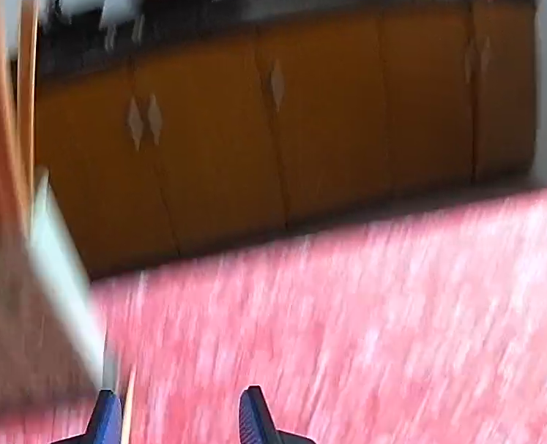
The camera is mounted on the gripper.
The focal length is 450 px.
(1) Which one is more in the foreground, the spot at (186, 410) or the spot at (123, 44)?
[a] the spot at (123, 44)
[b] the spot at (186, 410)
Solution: b
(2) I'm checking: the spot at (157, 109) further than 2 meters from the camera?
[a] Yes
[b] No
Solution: b
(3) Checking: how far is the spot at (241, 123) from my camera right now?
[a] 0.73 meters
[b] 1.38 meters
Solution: b
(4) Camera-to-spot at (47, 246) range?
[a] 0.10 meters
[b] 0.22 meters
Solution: b
